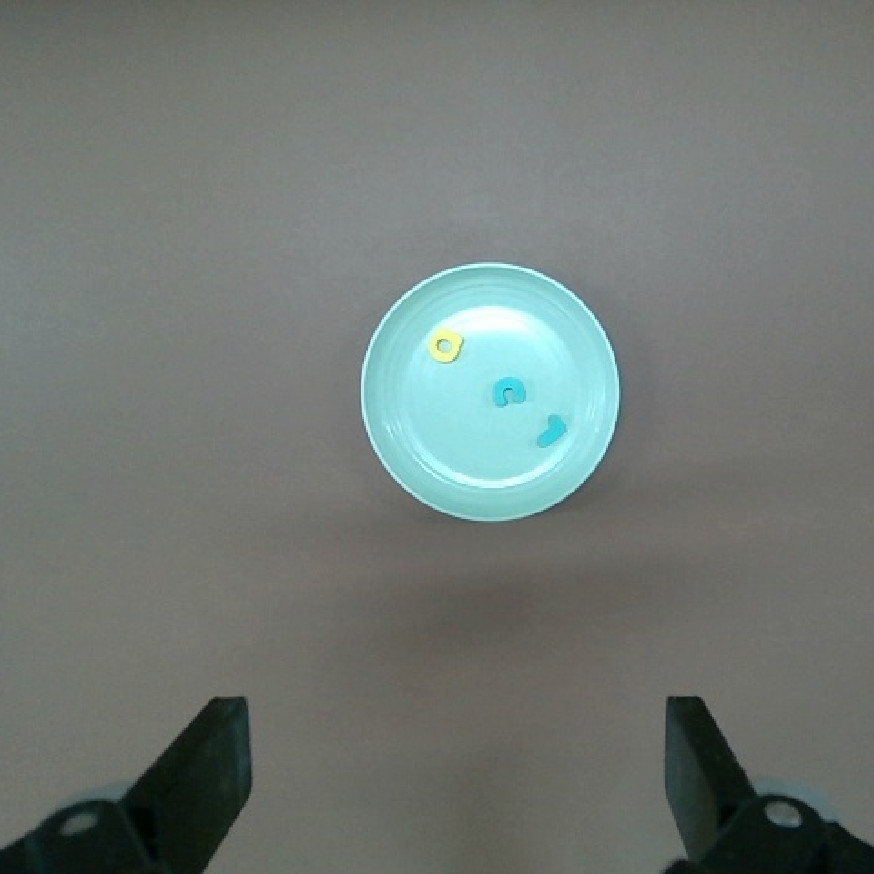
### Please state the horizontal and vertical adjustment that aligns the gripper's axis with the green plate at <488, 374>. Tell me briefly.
You'd move 0.3 centimetres left and 8.3 centimetres up.

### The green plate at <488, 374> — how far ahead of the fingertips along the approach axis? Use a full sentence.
For the fingertips to be even with the green plate at <488, 374>, the arm must advance 39.7 centimetres.

